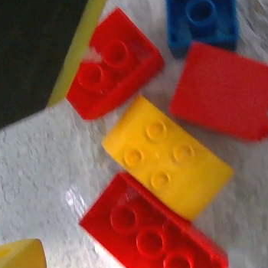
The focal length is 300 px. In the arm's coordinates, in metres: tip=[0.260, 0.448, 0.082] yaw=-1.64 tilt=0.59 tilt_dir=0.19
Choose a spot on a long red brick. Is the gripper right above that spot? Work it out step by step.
Long red brick: at (155, 241)
Going straight down, the gripper lands at: (182, 228)
Error right in the picture: about -0.013 m
Error up in the picture: about -0.006 m
Picture right, in the arm's axes = (cos(yaw), sin(yaw)) = (cos(-1.64), sin(-1.64)) = (-0.069, -0.998)
Picture up, in the arm's axes = (-sin(yaw), cos(yaw)) = (0.998, -0.069)
Move = error right * picture right + error up * picture up = -0.013 * (-0.069, -0.998) + (-0.006) * (0.998, -0.069) = (-0.005, 0.013) m
New position = tip + move = (0.260, 0.448) + (-0.005, 0.013) = (0.255, 0.461) m
Length of the move = sqrt((-0.005)^2 + 0.013^2) = 0.014 m
Lined up (within 0.02 m)? 0.014 < 0.02, so yes
